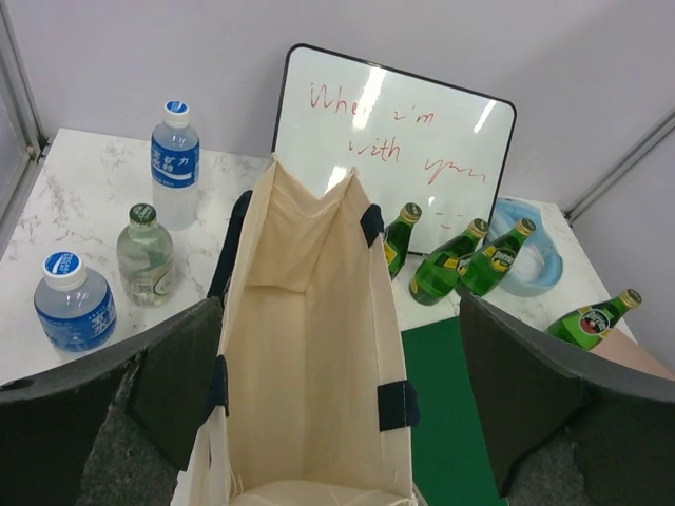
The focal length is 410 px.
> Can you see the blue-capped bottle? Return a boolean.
True
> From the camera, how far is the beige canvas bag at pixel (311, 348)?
It's about 57.4 cm away.
